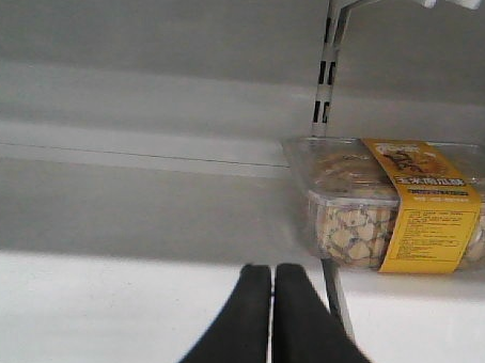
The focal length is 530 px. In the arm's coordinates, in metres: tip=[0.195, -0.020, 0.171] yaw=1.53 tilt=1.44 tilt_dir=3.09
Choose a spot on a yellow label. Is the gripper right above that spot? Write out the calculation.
Yellow label: at (439, 209)
Going straight down, the gripper lands: below the image
Offset right in the image: about 0.157 m
Offset up in the image: about 0.298 m
Image right, in the arm's axes = (cos(yaw), sin(yaw)) = (cos(1.53), sin(1.53)) = (0.041, 0.999)
Image up, in the arm's axes = (-sin(yaw), cos(yaw)) = (-0.999, 0.041)
Move = offset right * image right + offset up * image up = 0.157 * (0.041, 0.999) + 0.298 * (-0.999, 0.041) = (-0.291, 0.169) m
Target = tip + move = (0.195, -0.020) + (-0.291, 0.169) = (-0.096, 0.149) m
Distance to move = sqrt((-0.291)^2 + 0.169^2) = 0.337 m
Lined up (within 0.02 m)? 0.337 >= 0.02, so no
